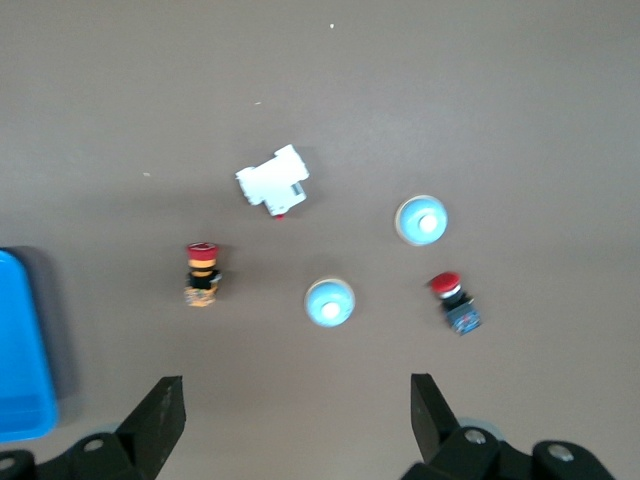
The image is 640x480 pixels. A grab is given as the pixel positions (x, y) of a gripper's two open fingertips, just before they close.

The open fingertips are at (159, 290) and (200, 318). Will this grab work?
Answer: No

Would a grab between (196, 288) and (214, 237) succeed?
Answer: No

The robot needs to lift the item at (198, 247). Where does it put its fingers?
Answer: [[183, 270], [228, 274]]

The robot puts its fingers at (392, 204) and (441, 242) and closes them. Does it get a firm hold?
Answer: Yes

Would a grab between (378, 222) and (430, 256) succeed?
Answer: No

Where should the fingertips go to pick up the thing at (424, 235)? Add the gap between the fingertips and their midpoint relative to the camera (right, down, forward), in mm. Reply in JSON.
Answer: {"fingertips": [[405, 247], [434, 192]], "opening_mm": 80, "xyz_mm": [127, -28, 502]}

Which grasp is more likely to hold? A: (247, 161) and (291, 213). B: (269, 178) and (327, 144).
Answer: A

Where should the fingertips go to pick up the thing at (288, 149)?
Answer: [[264, 210], [307, 159]]

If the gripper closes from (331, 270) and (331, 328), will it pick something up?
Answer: Yes

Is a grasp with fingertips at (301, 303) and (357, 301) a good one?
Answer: Yes

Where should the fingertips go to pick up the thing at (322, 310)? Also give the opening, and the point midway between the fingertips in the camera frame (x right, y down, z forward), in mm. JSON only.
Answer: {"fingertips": [[300, 303], [359, 295]], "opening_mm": 80, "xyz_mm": [10, 78, 520]}

